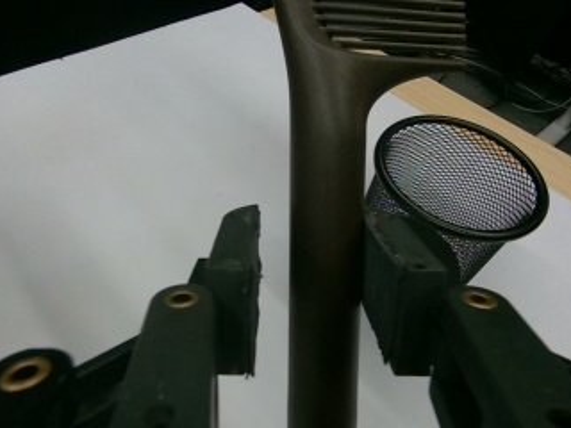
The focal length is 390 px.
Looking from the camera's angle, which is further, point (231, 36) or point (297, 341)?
point (231, 36)

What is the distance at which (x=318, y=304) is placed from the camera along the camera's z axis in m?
0.092

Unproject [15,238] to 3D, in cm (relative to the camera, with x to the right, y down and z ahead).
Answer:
(-18.7, 1.7, 26.2)

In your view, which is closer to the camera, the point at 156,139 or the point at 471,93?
the point at 156,139

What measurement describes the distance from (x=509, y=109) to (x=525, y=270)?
1.505 m

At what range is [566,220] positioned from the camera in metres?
0.324

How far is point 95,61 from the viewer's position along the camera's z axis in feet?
1.317

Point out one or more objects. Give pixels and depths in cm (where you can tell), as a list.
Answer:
- mesh cup (461, 182)
- brown spatula (325, 222): 9.1 cm

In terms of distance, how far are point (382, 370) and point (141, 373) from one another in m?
0.209

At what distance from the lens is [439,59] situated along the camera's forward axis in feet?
0.331

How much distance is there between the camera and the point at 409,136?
0.754 feet

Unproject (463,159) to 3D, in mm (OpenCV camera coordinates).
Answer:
(108, -33, 238)

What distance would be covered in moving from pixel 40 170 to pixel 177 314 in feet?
0.988

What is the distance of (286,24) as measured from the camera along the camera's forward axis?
0.093 m

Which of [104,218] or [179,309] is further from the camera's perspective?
[104,218]

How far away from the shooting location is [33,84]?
14.47 inches

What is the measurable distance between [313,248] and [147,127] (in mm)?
299

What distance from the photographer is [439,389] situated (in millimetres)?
71
